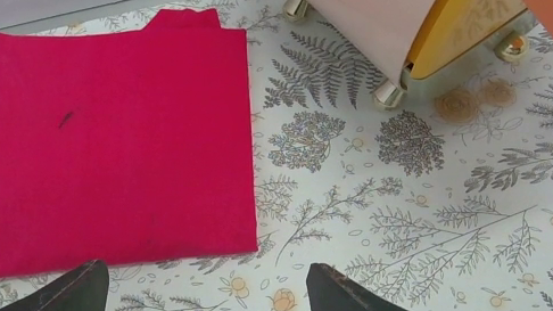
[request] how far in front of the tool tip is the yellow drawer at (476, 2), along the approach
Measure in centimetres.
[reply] 17.1 centimetres
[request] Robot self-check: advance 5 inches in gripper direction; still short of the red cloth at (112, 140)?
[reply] yes
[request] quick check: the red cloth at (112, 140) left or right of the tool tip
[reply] left
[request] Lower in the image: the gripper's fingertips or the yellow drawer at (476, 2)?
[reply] the gripper's fingertips
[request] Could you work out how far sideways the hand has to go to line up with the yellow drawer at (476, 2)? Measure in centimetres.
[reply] right 15.0 centimetres
